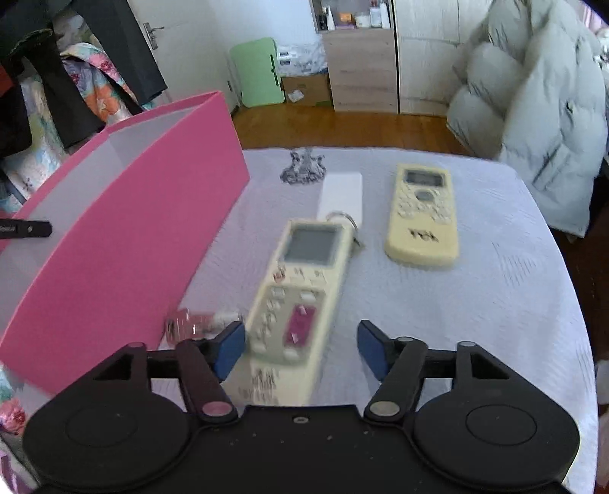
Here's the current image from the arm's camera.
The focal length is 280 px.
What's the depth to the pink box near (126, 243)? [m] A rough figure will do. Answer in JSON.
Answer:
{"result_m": 0.15}
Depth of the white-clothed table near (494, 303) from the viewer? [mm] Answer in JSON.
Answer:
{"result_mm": 159}
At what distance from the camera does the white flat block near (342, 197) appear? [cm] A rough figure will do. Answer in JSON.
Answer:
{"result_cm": 25}
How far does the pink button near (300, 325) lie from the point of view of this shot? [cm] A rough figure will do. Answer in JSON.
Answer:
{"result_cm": 16}
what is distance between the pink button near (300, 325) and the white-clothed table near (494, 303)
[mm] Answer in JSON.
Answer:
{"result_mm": 132}
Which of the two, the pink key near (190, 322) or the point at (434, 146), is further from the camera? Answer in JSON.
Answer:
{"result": "point at (434, 146)"}
